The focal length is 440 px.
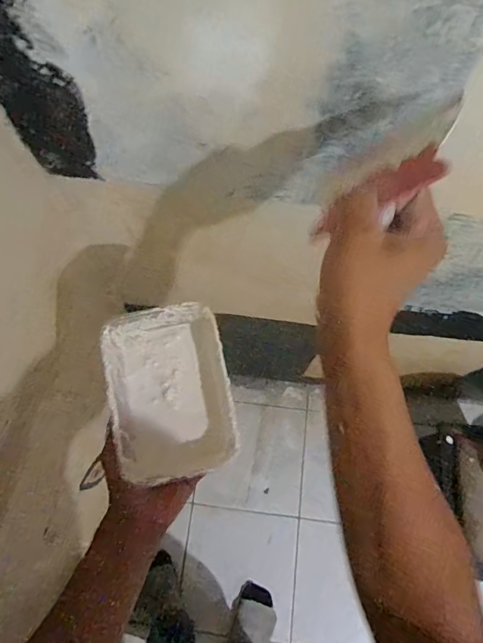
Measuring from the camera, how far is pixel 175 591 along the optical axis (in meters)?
1.142

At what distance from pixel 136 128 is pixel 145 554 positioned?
419 millimetres

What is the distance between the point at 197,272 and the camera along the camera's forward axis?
76.7 cm

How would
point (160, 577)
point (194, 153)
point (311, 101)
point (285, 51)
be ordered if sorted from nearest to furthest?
point (285, 51)
point (311, 101)
point (194, 153)
point (160, 577)

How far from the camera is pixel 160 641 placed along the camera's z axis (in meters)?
1.022

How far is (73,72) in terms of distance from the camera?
1.229 ft

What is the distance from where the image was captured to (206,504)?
122.7 centimetres

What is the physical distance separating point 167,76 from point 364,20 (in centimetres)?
15.9

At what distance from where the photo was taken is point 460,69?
0.332 metres

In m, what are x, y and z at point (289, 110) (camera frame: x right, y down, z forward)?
(0.042, -0.184, 0.386)

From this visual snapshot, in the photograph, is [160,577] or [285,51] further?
[160,577]

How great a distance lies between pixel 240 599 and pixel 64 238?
1031mm

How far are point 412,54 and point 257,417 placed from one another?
105.8cm

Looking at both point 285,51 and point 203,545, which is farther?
point 203,545

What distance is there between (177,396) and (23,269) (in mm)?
225

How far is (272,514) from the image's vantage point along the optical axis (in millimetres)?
1213

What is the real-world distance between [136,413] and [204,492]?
86.0 cm

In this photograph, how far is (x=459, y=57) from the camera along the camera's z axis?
0.323m

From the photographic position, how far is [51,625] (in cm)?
38.8

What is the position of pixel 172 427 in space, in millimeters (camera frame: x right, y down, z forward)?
(-72, 111, 462)

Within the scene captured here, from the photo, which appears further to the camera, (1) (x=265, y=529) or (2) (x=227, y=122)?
(1) (x=265, y=529)

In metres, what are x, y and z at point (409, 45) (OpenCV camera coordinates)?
(0.121, -0.199, 0.318)

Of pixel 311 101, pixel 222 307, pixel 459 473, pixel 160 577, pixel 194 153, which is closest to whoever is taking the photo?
pixel 311 101
